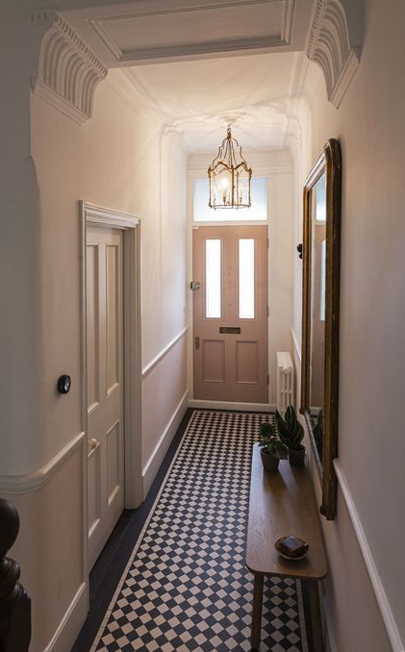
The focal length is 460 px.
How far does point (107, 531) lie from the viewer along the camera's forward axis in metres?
2.83

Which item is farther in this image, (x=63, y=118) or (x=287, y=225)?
(x=287, y=225)

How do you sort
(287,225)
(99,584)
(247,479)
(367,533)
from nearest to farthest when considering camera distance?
(367,533), (99,584), (247,479), (287,225)

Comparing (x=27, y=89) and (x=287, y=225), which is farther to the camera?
(x=287, y=225)

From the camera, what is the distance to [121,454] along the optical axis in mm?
3089

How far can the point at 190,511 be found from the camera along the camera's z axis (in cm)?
316

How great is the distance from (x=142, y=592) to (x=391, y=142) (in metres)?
2.38

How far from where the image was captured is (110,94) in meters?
2.45

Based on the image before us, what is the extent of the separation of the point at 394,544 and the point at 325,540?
128 cm

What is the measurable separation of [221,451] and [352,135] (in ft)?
10.3

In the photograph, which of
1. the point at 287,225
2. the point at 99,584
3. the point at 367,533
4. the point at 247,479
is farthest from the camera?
the point at 287,225

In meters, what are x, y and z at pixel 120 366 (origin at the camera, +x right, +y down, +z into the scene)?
(-0.54, 0.27, 3.01)

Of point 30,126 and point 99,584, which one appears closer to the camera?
point 30,126

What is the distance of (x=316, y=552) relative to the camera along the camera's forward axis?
2.03 metres

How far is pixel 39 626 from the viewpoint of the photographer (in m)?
1.80

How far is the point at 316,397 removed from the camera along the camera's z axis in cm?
230

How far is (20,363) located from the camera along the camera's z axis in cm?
170

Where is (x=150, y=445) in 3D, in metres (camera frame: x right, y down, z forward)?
(-0.40, 0.92, 3.53)

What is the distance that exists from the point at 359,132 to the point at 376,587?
4.15ft

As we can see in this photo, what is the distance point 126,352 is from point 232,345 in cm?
227

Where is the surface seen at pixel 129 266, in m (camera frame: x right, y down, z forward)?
(-0.48, -0.39, 2.99)

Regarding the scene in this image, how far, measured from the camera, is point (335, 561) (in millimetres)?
1831

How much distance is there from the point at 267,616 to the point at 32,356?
1.71 m
